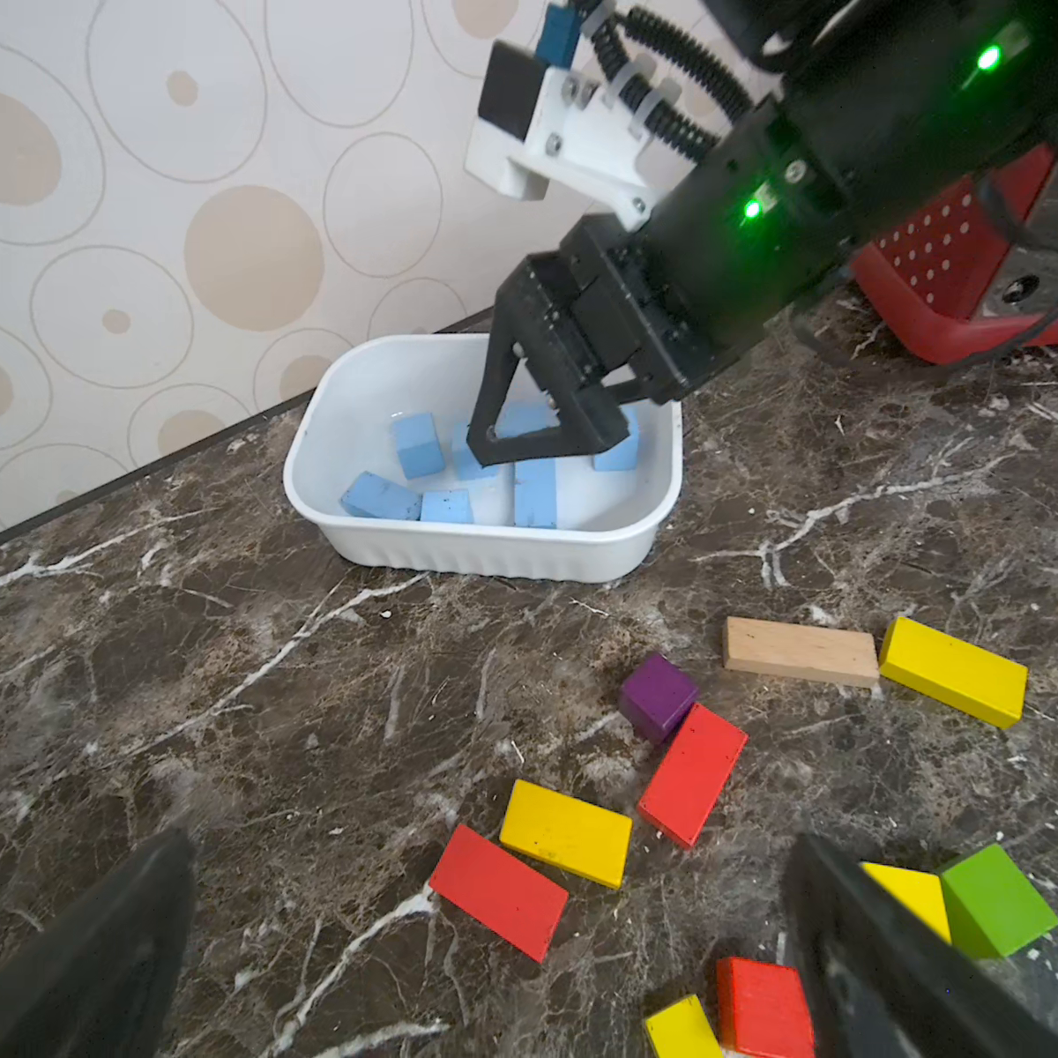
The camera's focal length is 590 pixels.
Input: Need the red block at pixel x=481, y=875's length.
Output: 5.9 cm.
